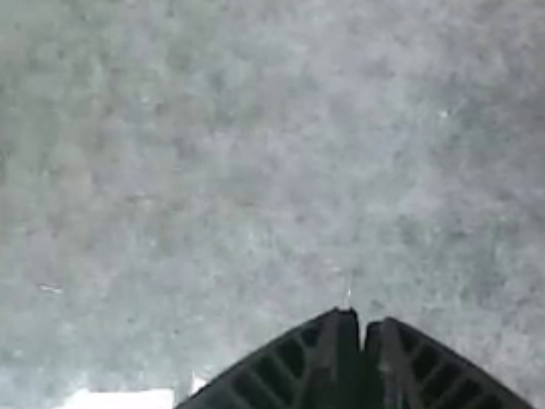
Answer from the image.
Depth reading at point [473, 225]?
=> It's 16.6 cm away.
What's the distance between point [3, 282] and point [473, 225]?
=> Roughly 9.0 cm in a straight line.
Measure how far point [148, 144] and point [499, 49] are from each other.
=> Around 6.8 cm.
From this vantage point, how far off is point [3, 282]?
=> Around 18.6 cm.
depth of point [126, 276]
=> 18.1 cm or so.
